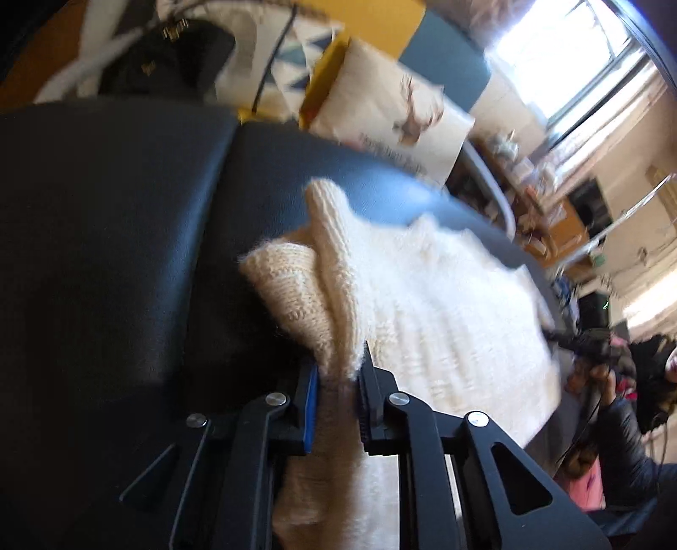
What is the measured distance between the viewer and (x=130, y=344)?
100mm

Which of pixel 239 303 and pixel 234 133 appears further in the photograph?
pixel 234 133

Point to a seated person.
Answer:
(626, 406)

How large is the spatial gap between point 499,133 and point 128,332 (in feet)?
5.065

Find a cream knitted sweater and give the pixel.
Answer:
(423, 305)

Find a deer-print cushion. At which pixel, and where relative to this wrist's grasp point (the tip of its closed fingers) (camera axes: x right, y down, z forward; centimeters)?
[394, 123], offset (16.5, -47.6, 49.4)

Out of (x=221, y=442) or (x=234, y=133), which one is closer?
(x=221, y=442)

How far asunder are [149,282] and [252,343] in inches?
2.67

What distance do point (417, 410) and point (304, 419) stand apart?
0.112 feet

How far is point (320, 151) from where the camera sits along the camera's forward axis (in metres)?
0.246

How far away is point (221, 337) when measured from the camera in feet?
0.427

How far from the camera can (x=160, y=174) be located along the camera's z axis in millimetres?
147

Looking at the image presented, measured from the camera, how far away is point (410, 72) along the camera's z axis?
54.2 centimetres

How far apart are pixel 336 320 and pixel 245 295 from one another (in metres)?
0.066

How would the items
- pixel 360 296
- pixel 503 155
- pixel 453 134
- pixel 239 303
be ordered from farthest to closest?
pixel 503 155
pixel 453 134
pixel 239 303
pixel 360 296

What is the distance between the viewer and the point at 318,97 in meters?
0.612

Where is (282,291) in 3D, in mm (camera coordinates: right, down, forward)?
(-22, 4, 108)

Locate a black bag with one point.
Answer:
(165,64)

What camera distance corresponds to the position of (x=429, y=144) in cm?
69.1

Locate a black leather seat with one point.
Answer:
(106,254)

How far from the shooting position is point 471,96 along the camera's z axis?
2.222ft

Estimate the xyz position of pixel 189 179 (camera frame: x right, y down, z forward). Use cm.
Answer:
(-10.5, -7.3, 15.8)
